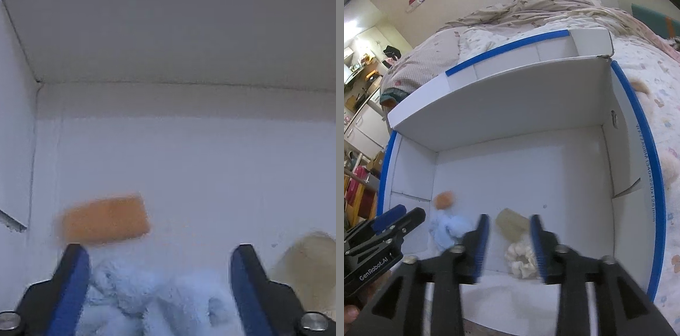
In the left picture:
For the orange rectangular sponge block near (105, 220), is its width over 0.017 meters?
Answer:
yep
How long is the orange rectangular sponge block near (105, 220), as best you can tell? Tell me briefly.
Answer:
Estimated 0.056 meters.
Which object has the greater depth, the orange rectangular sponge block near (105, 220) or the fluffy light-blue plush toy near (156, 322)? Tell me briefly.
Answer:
The orange rectangular sponge block is further.
